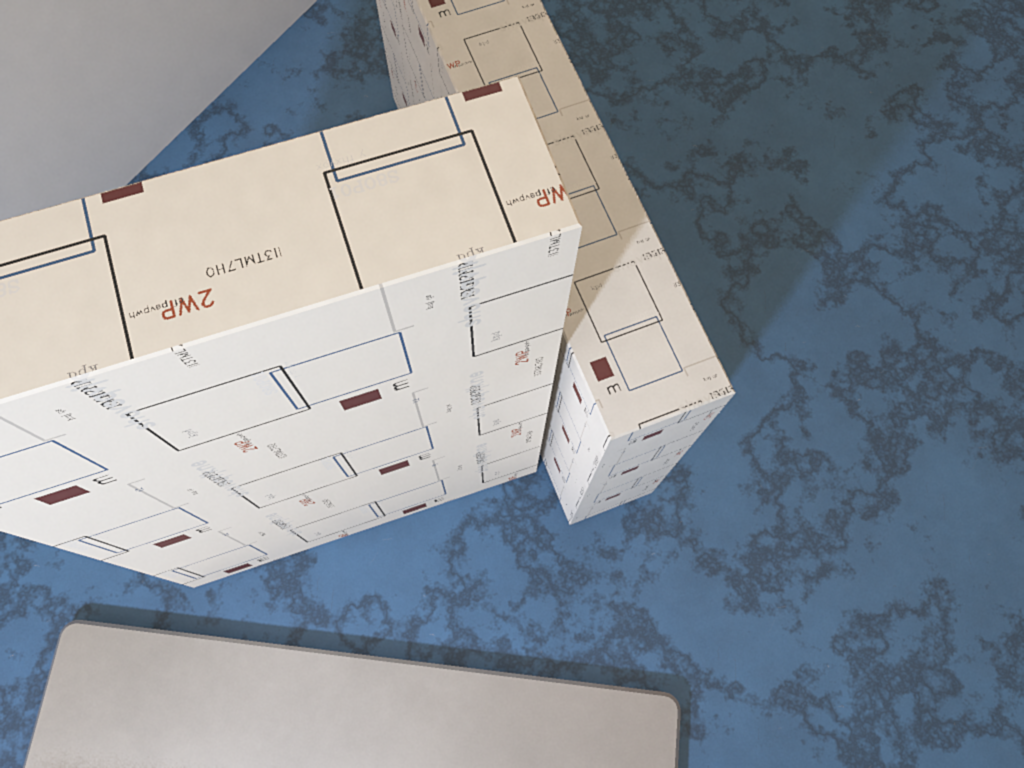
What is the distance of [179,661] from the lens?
458 millimetres

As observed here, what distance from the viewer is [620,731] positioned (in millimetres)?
450

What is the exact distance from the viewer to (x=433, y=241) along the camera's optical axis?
0.227 meters

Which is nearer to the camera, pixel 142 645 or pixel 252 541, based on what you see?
pixel 252 541

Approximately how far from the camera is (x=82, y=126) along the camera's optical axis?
19.80 inches

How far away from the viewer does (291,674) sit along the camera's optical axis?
1.498ft

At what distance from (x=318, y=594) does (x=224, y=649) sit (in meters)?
0.055

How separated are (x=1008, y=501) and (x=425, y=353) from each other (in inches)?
15.69

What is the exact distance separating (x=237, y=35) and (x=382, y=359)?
1.297 ft

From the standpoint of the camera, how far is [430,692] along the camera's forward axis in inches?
17.91

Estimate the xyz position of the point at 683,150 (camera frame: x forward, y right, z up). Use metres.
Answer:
(0.577, 0.114, 0.156)

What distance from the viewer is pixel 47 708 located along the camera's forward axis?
17.69 inches

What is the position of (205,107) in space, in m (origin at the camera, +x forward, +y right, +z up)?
(0.582, -0.206, 0.186)

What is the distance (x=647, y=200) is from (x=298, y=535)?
0.996 feet

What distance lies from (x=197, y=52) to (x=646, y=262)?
14.19 inches

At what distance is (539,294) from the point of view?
26.3 centimetres

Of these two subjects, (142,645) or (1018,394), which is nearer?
(142,645)

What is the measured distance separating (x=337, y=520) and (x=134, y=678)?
137 millimetres

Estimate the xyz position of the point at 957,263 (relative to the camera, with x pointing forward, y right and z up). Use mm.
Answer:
(554, 285, 77)

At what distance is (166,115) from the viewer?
55.5cm

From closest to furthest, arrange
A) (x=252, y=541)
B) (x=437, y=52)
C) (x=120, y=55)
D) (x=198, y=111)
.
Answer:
(x=437, y=52) < (x=252, y=541) < (x=120, y=55) < (x=198, y=111)

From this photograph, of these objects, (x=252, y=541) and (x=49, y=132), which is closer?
(x=252, y=541)

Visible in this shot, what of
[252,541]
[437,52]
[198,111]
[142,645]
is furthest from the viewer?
[198,111]
